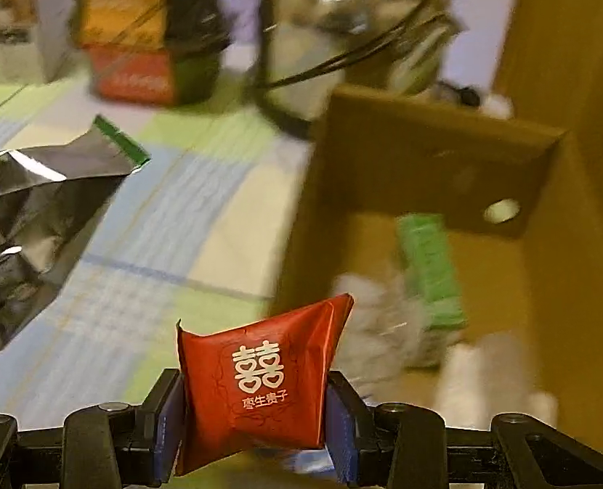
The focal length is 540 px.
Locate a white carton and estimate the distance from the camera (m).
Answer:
(11, 6), 0.574 m

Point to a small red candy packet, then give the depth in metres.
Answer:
(258,384), 0.134 metres

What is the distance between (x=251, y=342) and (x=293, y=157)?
459mm

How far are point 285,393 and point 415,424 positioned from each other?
0.159ft

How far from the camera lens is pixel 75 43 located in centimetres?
57.1

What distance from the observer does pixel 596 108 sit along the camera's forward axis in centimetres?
71.0

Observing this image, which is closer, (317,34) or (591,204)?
(591,204)

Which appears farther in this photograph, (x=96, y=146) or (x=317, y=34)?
(x=317, y=34)

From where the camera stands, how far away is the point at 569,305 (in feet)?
1.20

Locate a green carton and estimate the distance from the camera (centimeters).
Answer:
(429, 268), 39.6 centimeters

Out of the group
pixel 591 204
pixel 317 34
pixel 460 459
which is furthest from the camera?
pixel 317 34

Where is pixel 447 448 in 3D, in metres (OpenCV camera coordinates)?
(0.024, 0.033, 0.082)

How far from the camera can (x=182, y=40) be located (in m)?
0.55

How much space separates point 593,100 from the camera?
2.309 ft

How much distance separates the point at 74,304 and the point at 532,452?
1.309 feet

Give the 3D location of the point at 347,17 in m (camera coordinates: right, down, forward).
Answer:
(0.049, -0.225, 0.504)

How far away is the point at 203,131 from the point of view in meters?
0.60

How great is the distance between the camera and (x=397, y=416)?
0.325 ft

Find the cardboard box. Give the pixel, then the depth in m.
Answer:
(444, 130), 0.445 m

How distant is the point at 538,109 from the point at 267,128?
42.0cm

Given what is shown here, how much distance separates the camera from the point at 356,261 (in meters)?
0.47
